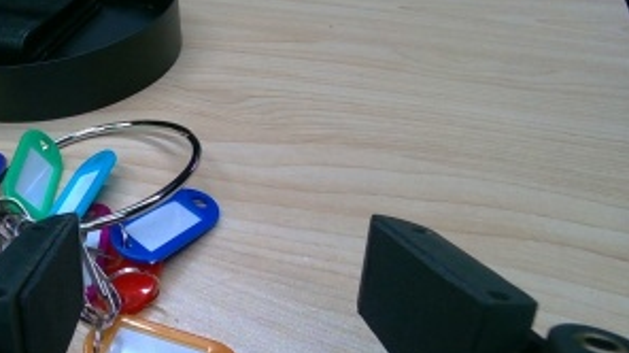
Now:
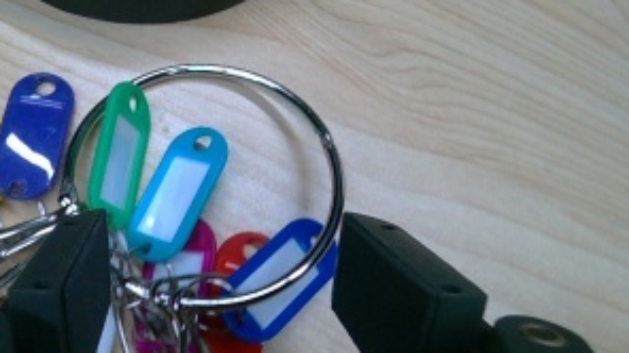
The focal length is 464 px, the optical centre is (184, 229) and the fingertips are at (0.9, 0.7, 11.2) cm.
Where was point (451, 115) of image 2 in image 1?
[295, 121]
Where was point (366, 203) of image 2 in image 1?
[239, 179]
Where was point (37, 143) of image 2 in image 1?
out of view
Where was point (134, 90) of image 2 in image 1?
[46, 137]
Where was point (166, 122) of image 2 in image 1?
[75, 163]
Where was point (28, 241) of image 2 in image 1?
out of view
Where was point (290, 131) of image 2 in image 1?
[170, 151]
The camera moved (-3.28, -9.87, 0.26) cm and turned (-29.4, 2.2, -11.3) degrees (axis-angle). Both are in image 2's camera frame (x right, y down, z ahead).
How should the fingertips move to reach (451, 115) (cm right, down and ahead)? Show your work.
Match in image 1: (295, 121)
Lens distortion: small
With the camera's turn undone = (295, 121) rotated by (29.4, -2.2, 11.3) degrees = (359, -157)
Disparity in y = -157 - 115 = -272 px
Pixels from centre = -157 - 229 = -386 px
Depth = (focal length * move down - pixels from centre * move ahead) / disparity = (464 * (-9.87) - (-386) * 0.26) / (-272) = (-4579.68 - (-100.36)) / (-272) = -4479.32 / (-272) = 16.5 cm
Right of the camera = (x - centre x) * depth / focal length = (451 - 184) * 16.5 / 464 = 9.5 cm
Down from the camera = (y - centre y) * depth / focal length = (115 - 229) * 16.5 / 464 = -4.1 cm
From the fingertips = (right, down, depth) - fingertips = (9.5, -4.1, 16.5) - (0.9, 0.7, 11.2) = (8.6, -4.8, 5.3) cm
Between the fingers? no
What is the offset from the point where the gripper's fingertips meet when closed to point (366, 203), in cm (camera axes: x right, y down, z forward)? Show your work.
Match in image 1: (239, 179)
Lens distortion: small
With the camera's turn undone = (239, 179) rotated by (29.4, -2.2, 11.3) degrees = (268, -86)
Disparity in y = -86 - 203 = -289 px
Pixels from centre = -86 - 229 = -315 px
Depth = (focal length * move down - pixels from centre * move ahead) / disparity = (464 * (-9.87) - (-315) * 0.26) / (-289) = (-4579.68 - (-81.9)) / (-289) = -4497.78 / (-289) = 15.6 cm
Right of the camera = (x - centre x) * depth / focal length = (366 - 184) * 15.6 / 464 = 6.1 cm
Down from the camera = (y - centre y) * depth / focal length = (203 - 229) * 15.6 / 464 = -0.9 cm
From the fingertips = (right, down, depth) - fingertips = (6.1, -0.9, 15.6) - (0.9, 0.7, 11.2) = (5.2, -1.6, 4.4) cm
Between the fingers? no
